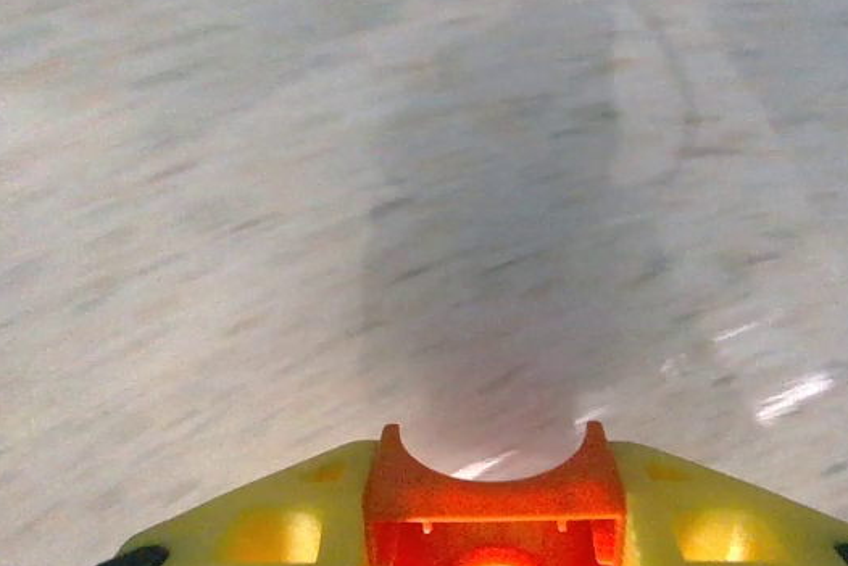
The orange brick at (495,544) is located 0.7in from the end effector's fingertips.
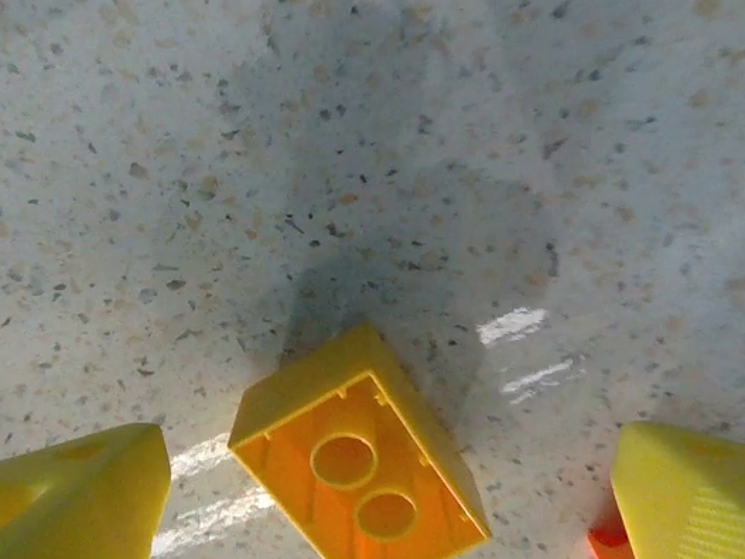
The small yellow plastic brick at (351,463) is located 0.7in from the end effector's fingertips.
